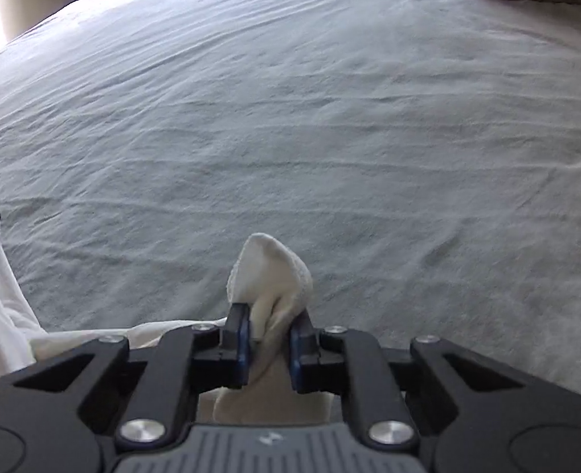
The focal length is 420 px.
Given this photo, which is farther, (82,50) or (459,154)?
(82,50)

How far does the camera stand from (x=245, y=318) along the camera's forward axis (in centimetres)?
11.6

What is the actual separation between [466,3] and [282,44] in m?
0.381

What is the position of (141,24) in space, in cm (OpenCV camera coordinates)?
(-34.8, -49.5, 86.7)

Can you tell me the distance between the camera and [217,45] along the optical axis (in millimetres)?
610

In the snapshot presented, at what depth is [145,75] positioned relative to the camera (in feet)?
1.829

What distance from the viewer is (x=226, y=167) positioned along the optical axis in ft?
1.119

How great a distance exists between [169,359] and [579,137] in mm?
373

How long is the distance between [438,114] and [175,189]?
9.42 inches

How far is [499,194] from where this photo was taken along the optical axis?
0.267 metres

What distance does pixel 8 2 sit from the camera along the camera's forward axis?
65.67 inches

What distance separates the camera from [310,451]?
55 millimetres

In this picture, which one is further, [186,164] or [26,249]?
[186,164]

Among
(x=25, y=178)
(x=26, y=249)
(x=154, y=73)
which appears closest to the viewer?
(x=26, y=249)

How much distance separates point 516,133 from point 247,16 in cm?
59.8

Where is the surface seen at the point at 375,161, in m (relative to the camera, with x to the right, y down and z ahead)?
(0.065, -0.056, 0.316)

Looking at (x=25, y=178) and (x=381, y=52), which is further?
(x=381, y=52)

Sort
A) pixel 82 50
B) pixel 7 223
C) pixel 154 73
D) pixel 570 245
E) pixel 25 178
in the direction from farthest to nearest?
pixel 82 50 → pixel 154 73 → pixel 25 178 → pixel 7 223 → pixel 570 245

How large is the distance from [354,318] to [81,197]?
0.257m

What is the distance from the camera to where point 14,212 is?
0.336 meters

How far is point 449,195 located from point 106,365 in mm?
252

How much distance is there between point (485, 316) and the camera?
199 mm

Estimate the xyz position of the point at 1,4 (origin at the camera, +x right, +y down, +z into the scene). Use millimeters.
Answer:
(-1544, -1222, 1626)
